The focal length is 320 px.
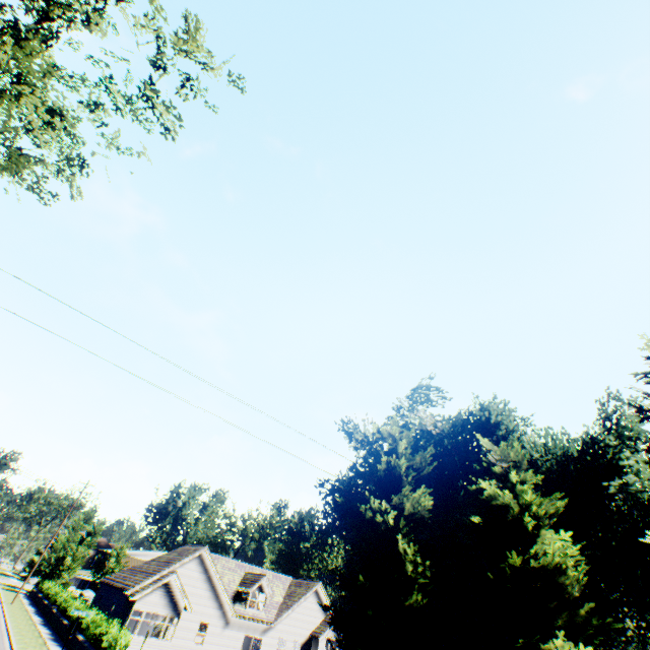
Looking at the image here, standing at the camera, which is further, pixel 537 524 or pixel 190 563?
pixel 190 563

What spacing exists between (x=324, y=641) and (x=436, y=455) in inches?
1396

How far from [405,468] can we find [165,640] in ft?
98.6

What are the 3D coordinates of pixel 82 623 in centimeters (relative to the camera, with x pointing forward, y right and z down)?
(2423, -1806, 2223)

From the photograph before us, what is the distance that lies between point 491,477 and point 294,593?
39230 mm

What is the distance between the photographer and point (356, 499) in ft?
52.7

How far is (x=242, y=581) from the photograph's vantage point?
3512cm

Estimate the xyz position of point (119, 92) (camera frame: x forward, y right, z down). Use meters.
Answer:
(10.69, -6.76, -7.63)

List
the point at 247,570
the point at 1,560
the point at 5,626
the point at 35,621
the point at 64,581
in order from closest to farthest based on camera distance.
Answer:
the point at 5,626 → the point at 35,621 → the point at 247,570 → the point at 64,581 → the point at 1,560

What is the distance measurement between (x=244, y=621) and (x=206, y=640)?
3.75 meters

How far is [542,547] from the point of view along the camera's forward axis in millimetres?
7598

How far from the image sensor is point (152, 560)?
33.8 metres

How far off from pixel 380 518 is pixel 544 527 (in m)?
4.30

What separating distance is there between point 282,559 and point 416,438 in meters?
77.3

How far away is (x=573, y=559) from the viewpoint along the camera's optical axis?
701 centimetres

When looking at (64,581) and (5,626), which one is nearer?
(5,626)

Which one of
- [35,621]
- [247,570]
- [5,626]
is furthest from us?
[247,570]

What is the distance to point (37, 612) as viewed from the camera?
31406 mm

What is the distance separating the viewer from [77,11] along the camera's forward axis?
9531 mm

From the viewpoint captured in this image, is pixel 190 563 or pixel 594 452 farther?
pixel 190 563

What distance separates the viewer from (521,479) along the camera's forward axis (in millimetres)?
8750

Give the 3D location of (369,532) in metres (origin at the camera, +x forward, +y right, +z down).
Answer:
(10.41, 1.41, 6.65)

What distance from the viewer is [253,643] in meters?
31.3
